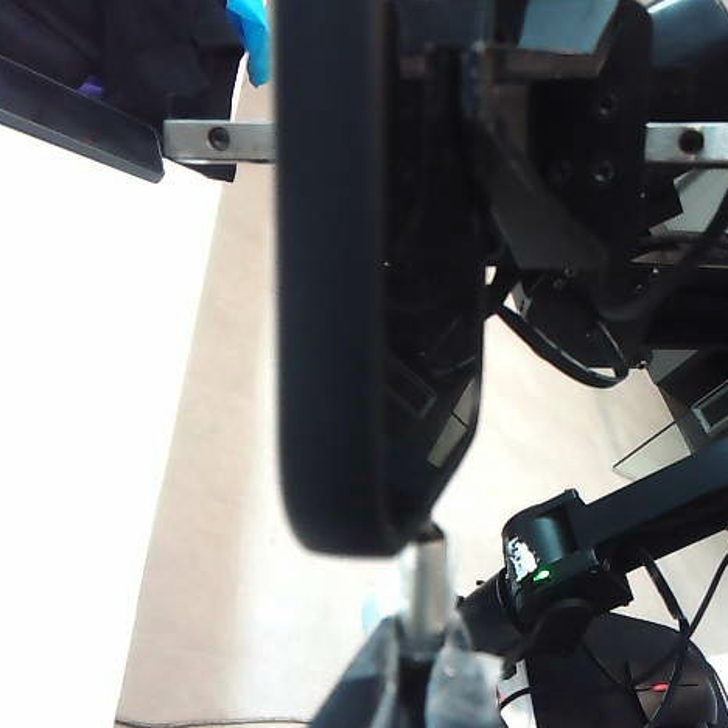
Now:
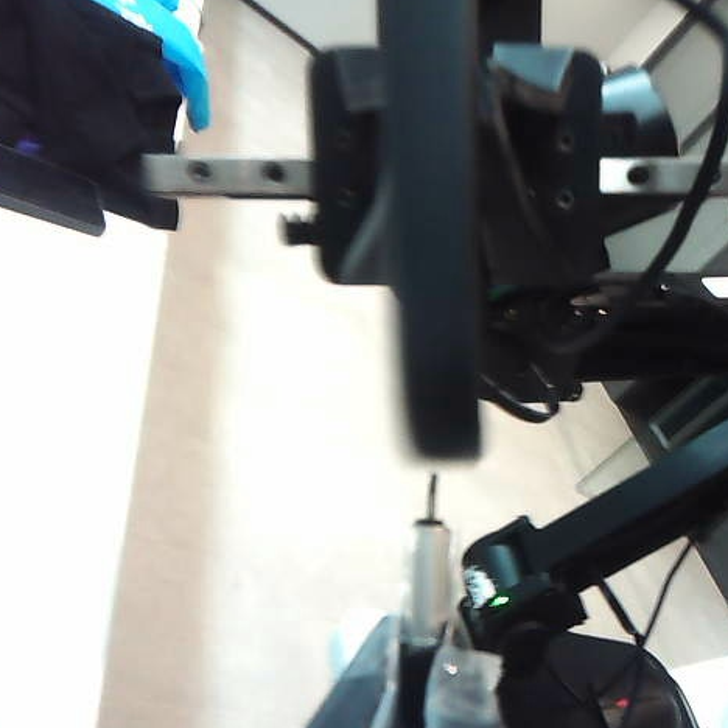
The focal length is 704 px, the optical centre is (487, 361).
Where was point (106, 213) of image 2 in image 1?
[165, 161]
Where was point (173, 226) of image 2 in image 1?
[229, 178]
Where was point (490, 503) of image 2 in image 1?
[528, 478]
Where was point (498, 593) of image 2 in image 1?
[540, 567]
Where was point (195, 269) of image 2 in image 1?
[246, 229]
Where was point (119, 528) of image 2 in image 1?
[168, 474]
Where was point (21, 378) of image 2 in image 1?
[77, 320]
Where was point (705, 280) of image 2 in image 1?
out of view
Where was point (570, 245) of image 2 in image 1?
moved
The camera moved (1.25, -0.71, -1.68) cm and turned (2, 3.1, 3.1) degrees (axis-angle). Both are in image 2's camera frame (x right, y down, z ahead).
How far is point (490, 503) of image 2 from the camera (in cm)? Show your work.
In image 1: (528, 478)
Lens distortion: small
Without the rotation = (528, 478) rotated by (-2, -3.1, -3.1) degrees = (497, 502)
Parallax in x = 497 − 490 = 7 px, too small to triangulate
Estimated depth ≈ 235.8 cm
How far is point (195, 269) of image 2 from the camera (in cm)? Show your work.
In image 1: (246, 229)
Lens distortion: small
Without the rotation = (246, 229) rotated by (-2, -3.1, -3.1) degrees = (198, 266)
Parallax in x = 198 − 195 = 3 px, too small to triangulate
Estimated depth ≈ 213.9 cm
